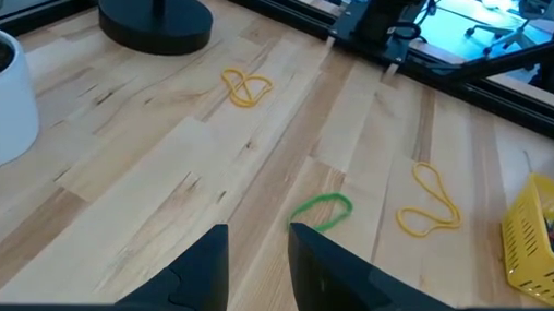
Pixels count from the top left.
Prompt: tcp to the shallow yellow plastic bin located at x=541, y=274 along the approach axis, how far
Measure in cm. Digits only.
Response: 14.7

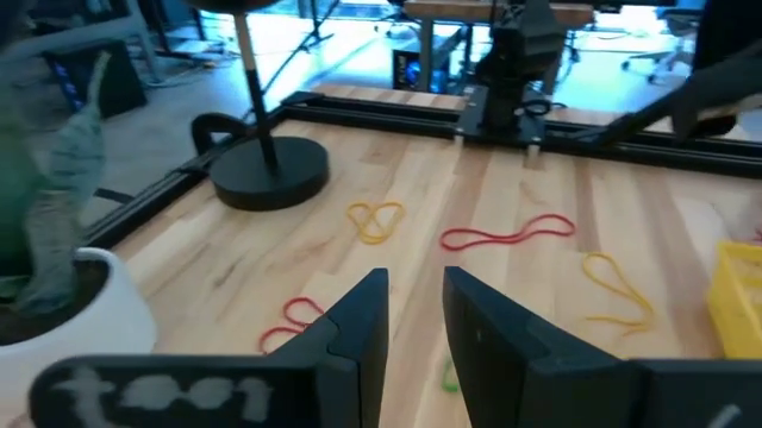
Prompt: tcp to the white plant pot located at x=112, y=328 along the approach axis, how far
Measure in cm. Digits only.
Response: 12.8

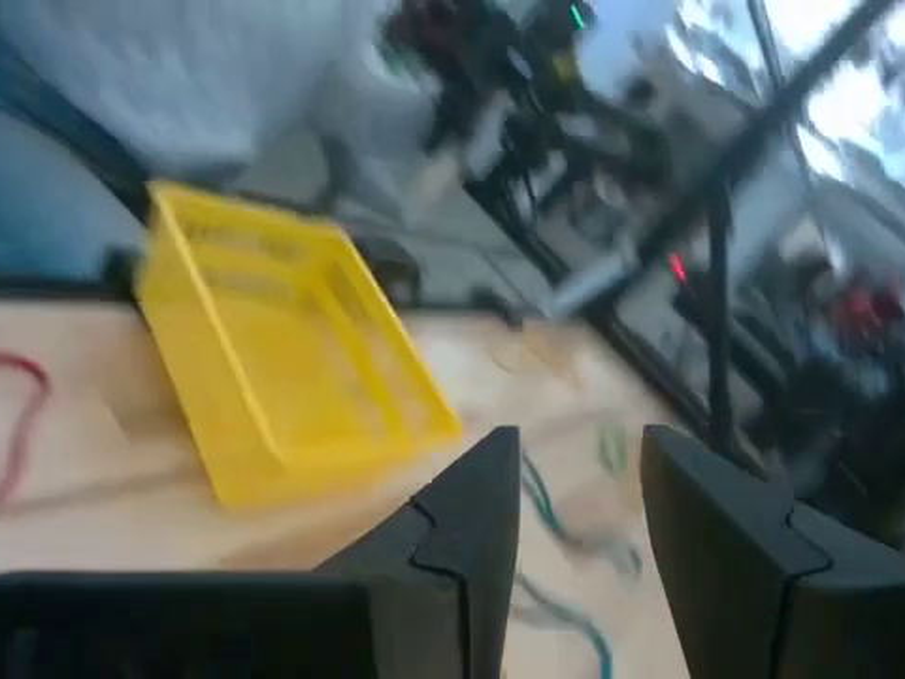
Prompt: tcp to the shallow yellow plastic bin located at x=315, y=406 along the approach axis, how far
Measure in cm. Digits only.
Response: 20.0

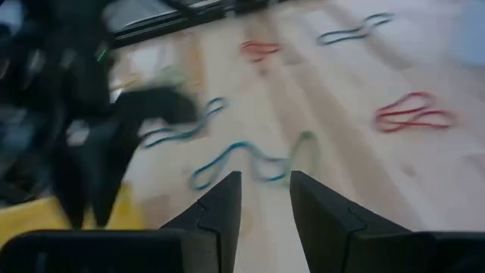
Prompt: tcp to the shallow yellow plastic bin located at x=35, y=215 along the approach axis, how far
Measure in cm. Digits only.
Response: 9.4

